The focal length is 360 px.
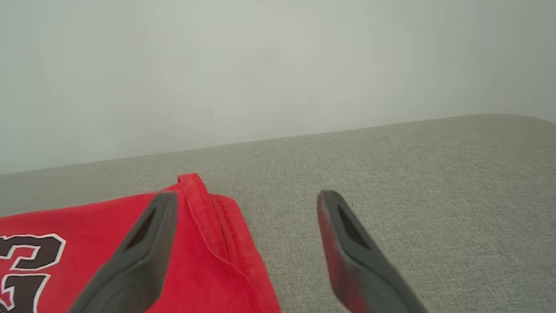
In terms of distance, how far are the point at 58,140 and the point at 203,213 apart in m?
0.470

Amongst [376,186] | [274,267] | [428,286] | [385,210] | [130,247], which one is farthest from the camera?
[376,186]

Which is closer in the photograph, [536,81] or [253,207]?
[253,207]

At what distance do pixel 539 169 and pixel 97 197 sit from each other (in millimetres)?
407

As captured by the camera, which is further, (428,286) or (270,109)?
(270,109)

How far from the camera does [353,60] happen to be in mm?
531

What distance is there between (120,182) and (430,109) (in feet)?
1.505

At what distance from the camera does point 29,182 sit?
40.2 centimetres

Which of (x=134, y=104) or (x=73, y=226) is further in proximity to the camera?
(x=134, y=104)

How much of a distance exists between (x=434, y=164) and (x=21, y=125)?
639 mm

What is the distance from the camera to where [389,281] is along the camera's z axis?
0.077 metres

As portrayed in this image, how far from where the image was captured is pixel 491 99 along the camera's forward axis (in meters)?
0.550

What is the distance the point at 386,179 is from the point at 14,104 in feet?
1.972

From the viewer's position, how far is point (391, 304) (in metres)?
0.072

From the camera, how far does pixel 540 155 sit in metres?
0.334

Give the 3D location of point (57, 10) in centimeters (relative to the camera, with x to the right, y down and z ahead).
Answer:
(-32.5, -21.6, 50.1)

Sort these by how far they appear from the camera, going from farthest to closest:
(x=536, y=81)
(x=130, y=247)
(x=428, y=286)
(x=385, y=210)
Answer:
(x=536, y=81) → (x=385, y=210) → (x=428, y=286) → (x=130, y=247)

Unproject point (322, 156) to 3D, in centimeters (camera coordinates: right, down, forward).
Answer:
(4.6, 0.1, 36.8)

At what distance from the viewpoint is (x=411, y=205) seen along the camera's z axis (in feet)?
0.916

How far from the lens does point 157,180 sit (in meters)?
0.361

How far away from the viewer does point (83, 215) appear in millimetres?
256

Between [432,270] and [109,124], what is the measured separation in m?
0.533

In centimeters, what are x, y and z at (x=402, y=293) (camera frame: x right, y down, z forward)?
(2.6, 2.9, 7.4)
